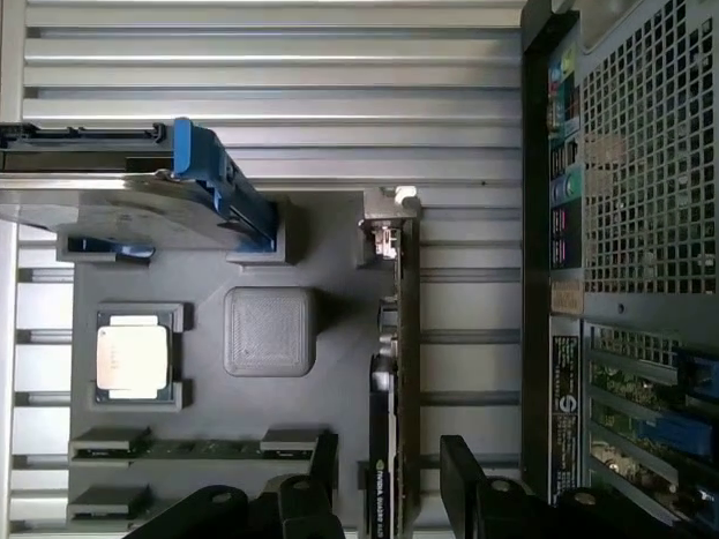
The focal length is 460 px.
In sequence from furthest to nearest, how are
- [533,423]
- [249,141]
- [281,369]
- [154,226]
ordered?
1. [249,141]
2. [533,423]
3. [154,226]
4. [281,369]

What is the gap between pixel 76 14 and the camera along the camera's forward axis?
0.299 metres

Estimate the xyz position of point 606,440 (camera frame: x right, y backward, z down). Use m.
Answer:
(0.143, -0.262, 0.099)

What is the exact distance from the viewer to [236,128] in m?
0.297

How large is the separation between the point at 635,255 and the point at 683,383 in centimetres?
5.6

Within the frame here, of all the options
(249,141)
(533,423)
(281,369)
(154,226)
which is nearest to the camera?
(281,369)

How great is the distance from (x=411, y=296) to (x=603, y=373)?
0.121 metres

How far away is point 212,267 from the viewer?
285 millimetres

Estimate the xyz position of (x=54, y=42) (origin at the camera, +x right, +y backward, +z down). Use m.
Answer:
(-0.203, -0.298, -0.151)

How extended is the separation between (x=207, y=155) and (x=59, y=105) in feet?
0.773

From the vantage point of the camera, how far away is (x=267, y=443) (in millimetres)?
257

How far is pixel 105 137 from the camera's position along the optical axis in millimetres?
136

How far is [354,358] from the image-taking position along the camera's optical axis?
0.284 m

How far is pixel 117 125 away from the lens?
296mm

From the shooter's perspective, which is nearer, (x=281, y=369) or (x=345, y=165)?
(x=281, y=369)

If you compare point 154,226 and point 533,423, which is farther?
point 533,423

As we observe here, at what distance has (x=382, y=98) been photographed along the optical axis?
0.980ft

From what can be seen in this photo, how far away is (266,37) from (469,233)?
186 mm

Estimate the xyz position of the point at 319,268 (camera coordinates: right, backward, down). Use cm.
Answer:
(-2.6, -28.7, -0.1)

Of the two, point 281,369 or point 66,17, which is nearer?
point 281,369

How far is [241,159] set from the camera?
11.68 inches

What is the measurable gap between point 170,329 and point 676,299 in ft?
0.833

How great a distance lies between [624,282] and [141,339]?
257 mm
